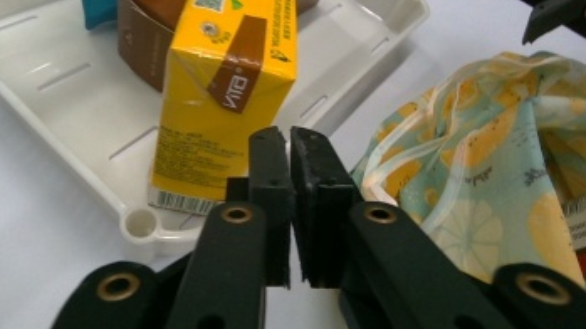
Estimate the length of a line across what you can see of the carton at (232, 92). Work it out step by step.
Real span ≈ 3.7 cm
Opposite edges: (167, 71), (277, 108)
Span in the image = √((277 - 167)² + (108 - 71)²) = 116 px
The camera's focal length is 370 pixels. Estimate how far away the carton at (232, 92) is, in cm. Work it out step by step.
Distance from the camera = focal length · real span / span in the image = 370 · 3.7 / 116 = 11.8 cm
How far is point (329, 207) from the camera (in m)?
0.080
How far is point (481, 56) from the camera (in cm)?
36.3
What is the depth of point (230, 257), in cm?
6.1
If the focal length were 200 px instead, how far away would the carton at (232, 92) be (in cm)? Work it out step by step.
Distance from the camera = focal length · real span / span in the image = 200 · 3.7 / 116 = 6.4 cm
